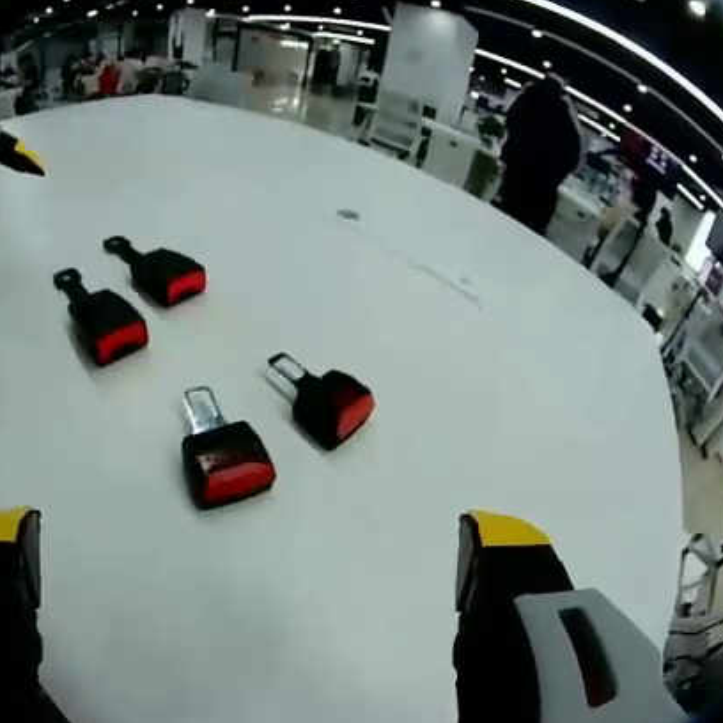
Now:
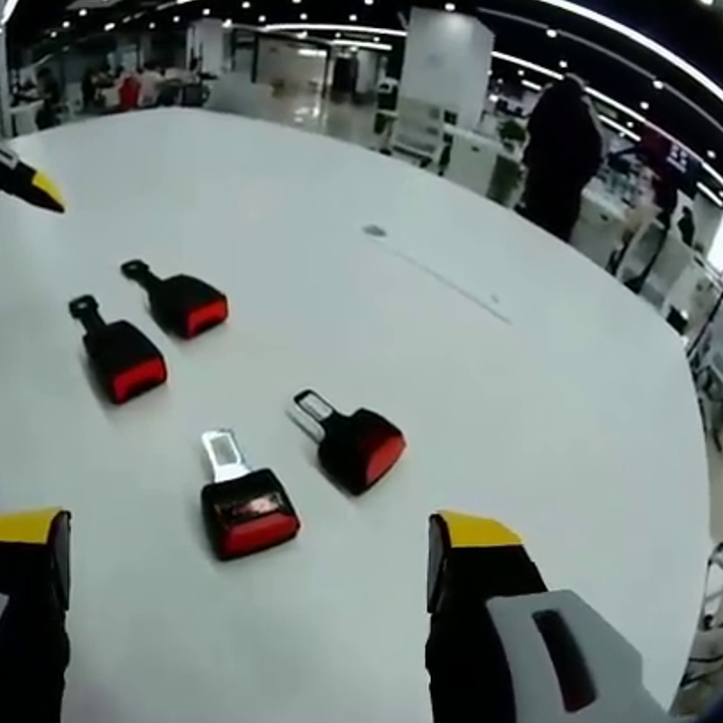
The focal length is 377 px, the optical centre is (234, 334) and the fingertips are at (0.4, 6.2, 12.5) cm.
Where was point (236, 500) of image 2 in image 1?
[216, 450]
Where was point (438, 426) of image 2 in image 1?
[408, 391]
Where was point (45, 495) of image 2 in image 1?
[28, 454]
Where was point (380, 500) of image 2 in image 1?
[351, 455]
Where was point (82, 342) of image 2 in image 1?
[67, 310]
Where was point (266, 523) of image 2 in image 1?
[244, 472]
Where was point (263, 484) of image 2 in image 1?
[240, 436]
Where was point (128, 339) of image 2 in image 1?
[111, 306]
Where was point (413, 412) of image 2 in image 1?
[383, 377]
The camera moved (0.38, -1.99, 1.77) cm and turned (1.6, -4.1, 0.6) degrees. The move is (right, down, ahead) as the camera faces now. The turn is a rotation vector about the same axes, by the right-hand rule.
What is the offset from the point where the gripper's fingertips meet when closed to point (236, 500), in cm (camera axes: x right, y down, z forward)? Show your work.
In image 1: (216, 450)
Lens distortion: too large to triangulate
Estimated depth ~ 20.3 cm
Right of the camera ~ 0.1 cm
Down from the camera ~ 9.6 cm
From the fingertips = (right, down, depth) - fingertips = (0.1, 9.6, 20.3) - (0.4, 6.2, 12.5) = (-0.3, 3.4, 7.8) cm
If I closed now, would that point be between the fingertips? no
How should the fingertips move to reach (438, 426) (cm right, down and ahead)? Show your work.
In image 1: (408, 391)
Lens distortion: too large to triangulate
Estimated depth ~ 27.6 cm
Right of the camera ~ 17.1 cm
Down from the camera ~ 7.7 cm
From the fingertips = (right, down, depth) - fingertips = (17.1, 7.7, 27.6) - (0.4, 6.2, 12.5) = (16.7, 1.5, 15.1) cm
If I closed now, would that point be between the fingertips? no
